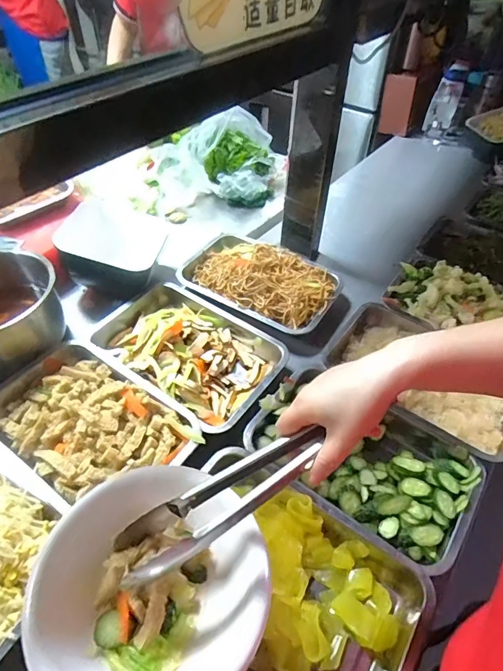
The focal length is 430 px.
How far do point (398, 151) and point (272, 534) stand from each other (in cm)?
120.2

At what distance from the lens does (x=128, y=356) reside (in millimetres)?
701

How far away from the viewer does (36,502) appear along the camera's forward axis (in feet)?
1.75

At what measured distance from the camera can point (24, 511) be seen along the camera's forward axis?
52.3 centimetres

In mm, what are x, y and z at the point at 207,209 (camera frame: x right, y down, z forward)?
(-108, -308, 1046)

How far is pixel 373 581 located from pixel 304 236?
0.65 m

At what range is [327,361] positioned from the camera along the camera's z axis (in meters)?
0.69

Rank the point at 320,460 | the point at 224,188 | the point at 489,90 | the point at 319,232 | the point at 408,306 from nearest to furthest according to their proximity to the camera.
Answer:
the point at 320,460 → the point at 408,306 → the point at 319,232 → the point at 224,188 → the point at 489,90

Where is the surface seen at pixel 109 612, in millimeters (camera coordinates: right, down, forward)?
(-127, 248, 382)

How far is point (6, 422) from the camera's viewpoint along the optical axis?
61.4cm

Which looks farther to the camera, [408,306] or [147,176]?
[147,176]

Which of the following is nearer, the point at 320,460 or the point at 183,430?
the point at 320,460

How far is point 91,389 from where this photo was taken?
653 mm

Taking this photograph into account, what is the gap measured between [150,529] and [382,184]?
46.68 inches

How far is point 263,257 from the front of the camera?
31.94 inches

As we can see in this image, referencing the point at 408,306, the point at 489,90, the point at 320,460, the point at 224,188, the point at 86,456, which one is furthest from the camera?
the point at 489,90

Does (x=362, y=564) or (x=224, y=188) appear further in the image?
(x=224, y=188)

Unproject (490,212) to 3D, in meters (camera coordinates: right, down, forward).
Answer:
(0.563, -0.290, 1.007)

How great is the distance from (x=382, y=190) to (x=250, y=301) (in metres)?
0.74

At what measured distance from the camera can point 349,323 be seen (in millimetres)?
747

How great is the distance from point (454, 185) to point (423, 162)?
115mm

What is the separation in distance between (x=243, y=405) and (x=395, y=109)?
1.12 metres

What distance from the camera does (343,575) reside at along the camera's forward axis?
1.690ft
